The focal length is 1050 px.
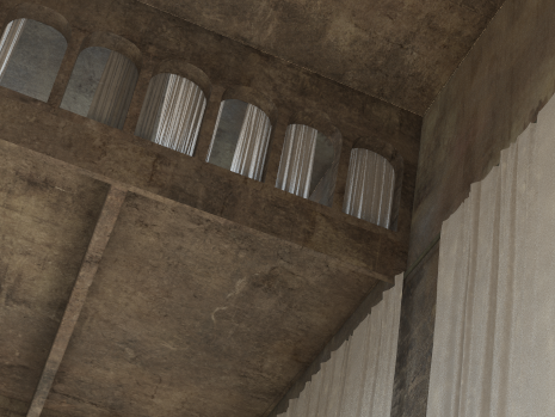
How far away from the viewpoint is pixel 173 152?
41.0ft

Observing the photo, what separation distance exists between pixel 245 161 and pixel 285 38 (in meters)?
1.70

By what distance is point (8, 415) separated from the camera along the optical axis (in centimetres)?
1762

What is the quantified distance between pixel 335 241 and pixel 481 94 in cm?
240

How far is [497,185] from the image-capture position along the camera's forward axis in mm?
10322

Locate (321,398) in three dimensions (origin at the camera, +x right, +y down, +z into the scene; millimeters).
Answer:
(577, 2491, 13637)

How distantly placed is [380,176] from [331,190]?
3.30 ft

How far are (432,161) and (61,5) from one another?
4848 millimetres

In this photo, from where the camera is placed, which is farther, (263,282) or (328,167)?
(328,167)

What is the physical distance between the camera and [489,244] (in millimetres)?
9985

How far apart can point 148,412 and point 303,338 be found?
3.90 meters

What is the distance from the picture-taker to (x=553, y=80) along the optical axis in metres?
10.4

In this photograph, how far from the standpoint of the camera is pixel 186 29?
1368 cm

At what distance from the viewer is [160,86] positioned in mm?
13460

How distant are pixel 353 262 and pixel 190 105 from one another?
9.48ft

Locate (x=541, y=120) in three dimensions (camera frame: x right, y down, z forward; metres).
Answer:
(2.47, -0.82, 9.91)

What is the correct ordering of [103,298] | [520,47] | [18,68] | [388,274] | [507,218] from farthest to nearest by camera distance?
1. [18,68]
2. [103,298]
3. [388,274]
4. [520,47]
5. [507,218]

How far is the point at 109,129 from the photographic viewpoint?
12346mm

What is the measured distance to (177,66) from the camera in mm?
13429

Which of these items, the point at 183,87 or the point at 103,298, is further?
the point at 103,298

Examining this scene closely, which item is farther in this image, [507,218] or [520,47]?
[520,47]

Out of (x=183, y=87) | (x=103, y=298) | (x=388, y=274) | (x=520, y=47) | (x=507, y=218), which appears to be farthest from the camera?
(x=103, y=298)

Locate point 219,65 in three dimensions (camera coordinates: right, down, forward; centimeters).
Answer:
(-72, -175, 1353)
